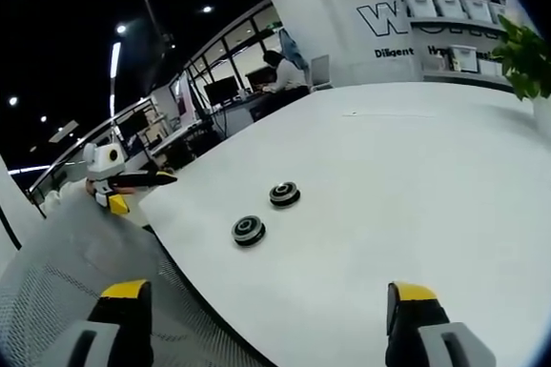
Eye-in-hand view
Query: Find the true width of the small metal wheel @ (248, 230). [inches] Use a full sentence.
Result: The small metal wheel @ (248, 230) is approximately 1.6 inches in width.
Query: The small metal wheel @ (248, 230) — depth in inches? Use a full sentence.
Result: The camera is separated from the small metal wheel @ (248, 230) by 9.7 inches.
